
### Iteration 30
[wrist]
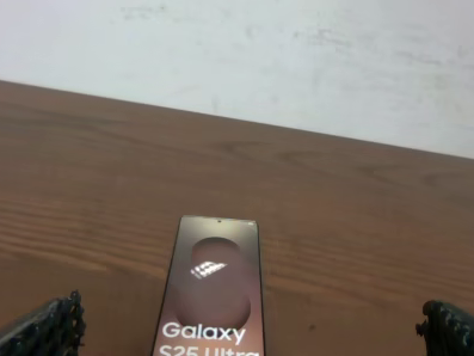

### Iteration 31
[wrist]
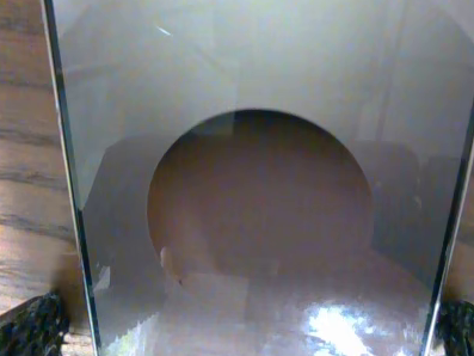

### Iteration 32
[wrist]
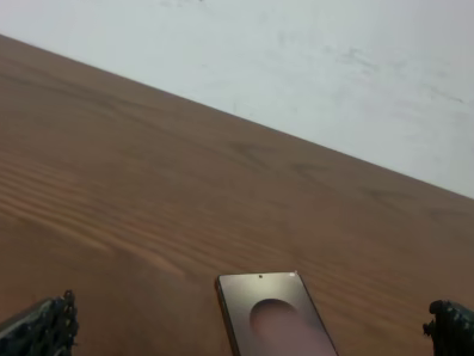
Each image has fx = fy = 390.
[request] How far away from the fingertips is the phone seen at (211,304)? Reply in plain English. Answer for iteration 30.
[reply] Distance from the fingertips to the phone seen at (211,304): 8.1 in.
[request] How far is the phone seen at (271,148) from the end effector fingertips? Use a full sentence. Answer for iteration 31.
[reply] The straight-line distance between the gripper tips and the phone seen at (271,148) is 1.8 in.
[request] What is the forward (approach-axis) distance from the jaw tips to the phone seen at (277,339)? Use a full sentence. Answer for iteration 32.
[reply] The remaining forward travel before the fingers are even with the phone seen at (277,339) is 5.2 in.
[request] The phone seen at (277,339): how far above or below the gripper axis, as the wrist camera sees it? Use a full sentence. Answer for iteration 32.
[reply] Viewed through the wrist-mounted camera, the phone seen at (277,339) is displaced vertically from the gripper's boresight by 6.0 in down.
